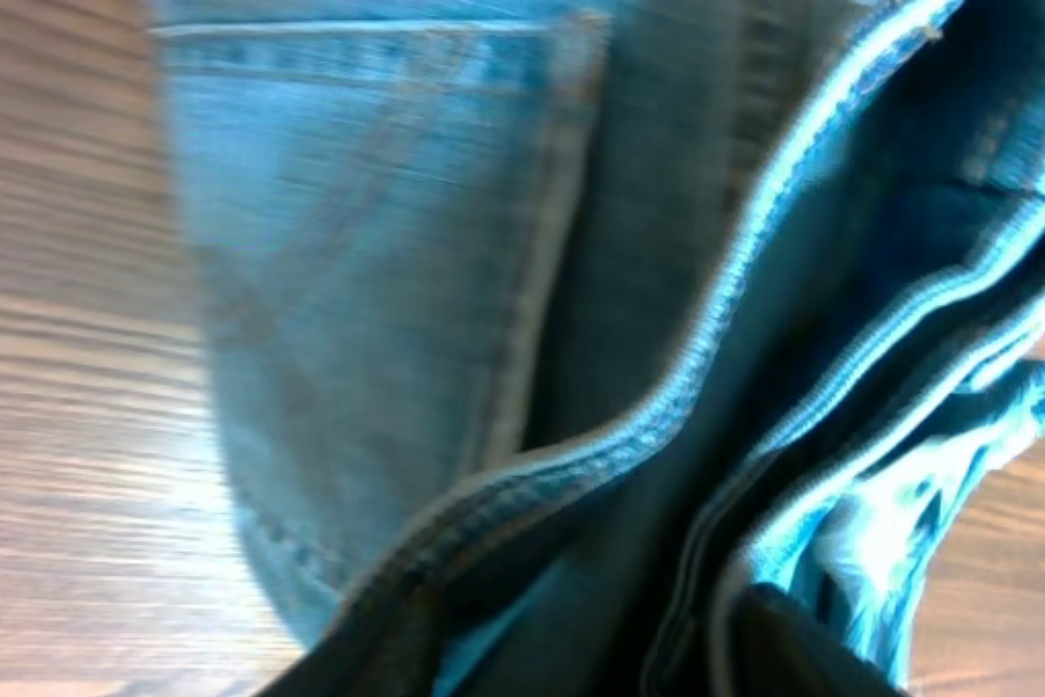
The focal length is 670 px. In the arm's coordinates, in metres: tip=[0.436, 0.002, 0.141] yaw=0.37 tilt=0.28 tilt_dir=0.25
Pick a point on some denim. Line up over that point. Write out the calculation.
Denim: pixel (630, 247)
Spot straight below the gripper: (471, 270)
Offset right in the picture ≈ 0.052 m
Offset up in the picture ≈ 0.007 m
Picture right, in the arm's axes = (cos(yaw), sin(yaw)) = (cos(0.37), sin(0.37)) = (0.932, 0.362)
Picture up, in the arm's axes = (-sin(yaw), cos(yaw)) = (-0.362, 0.932)
Move = offset right · picture right + offset up · picture up = 0.052 · (0.932, 0.362) + 0.007 · (-0.362, 0.932) = (0.046, 0.025) m
Goal = tip + move = (0.436, 0.002) + (0.046, 0.025) = (0.482, 0.027) m
Length of the move = √(0.046² + 0.025²) = 0.052 m
Lined up before moving (within 0.02 m)? 0.052 ≥ 0.02, so no
